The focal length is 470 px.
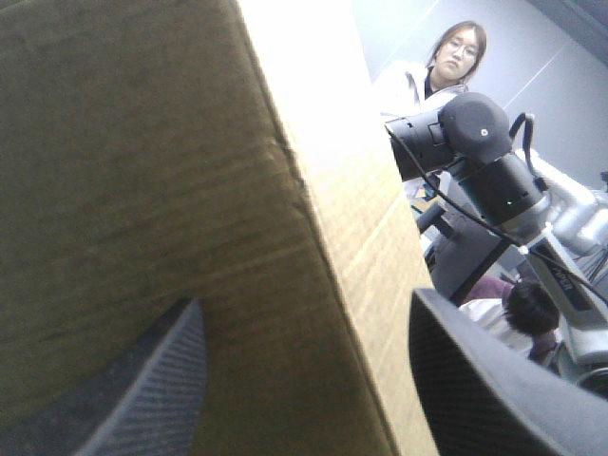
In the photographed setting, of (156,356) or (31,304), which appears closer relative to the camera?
(156,356)

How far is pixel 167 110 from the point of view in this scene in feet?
0.356

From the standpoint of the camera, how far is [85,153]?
11.2 centimetres

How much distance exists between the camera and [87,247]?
11.7cm

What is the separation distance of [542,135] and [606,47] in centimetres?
51.0

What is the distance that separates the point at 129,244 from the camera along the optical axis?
0.381 feet

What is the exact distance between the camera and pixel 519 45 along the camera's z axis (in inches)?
96.61

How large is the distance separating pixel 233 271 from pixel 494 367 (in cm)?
6.2

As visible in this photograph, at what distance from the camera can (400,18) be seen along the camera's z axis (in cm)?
254.6

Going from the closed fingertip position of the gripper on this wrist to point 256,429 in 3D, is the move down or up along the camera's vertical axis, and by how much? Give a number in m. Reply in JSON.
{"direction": "down", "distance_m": 0.029}

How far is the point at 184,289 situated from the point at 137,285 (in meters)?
0.012

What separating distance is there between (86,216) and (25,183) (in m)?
0.017

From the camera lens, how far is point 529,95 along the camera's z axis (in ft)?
8.085

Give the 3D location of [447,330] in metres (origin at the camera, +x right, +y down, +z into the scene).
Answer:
(0.029, 0.025, 0.093)

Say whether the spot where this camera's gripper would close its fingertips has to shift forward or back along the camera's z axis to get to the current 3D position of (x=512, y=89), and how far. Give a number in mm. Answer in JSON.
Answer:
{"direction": "forward", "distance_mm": 2357}

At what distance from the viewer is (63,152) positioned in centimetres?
11.3

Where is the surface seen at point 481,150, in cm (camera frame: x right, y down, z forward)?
(18.7, -5.6, 48.8)

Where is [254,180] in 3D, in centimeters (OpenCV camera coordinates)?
(-1.1, -0.6, 11.0)

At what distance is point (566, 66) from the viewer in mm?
2418

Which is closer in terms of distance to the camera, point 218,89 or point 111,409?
point 111,409

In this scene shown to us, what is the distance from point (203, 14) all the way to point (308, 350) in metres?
0.083

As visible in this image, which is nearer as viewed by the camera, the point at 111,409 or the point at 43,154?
the point at 111,409

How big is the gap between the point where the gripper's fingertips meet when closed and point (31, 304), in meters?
0.071

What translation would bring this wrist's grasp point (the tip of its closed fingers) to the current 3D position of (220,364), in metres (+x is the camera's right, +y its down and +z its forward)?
(-0.022, 0.010, 0.002)

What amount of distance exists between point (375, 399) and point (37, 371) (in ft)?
0.294
